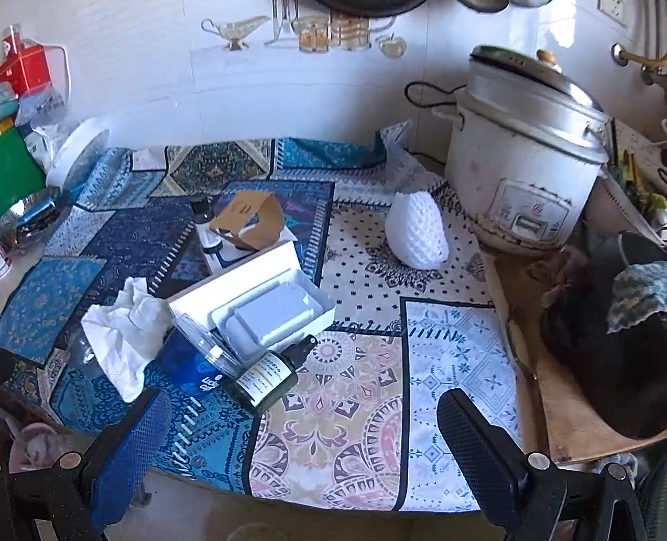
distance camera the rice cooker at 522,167 I'd say 13.2 in.
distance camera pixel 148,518 I'd say 26.2 in.
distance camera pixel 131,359 I'd say 10.2 in.
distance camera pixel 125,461 I'd say 2.5 in.
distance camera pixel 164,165 I'd say 23.6 in.
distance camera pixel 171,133 I'd say 22.9 in.
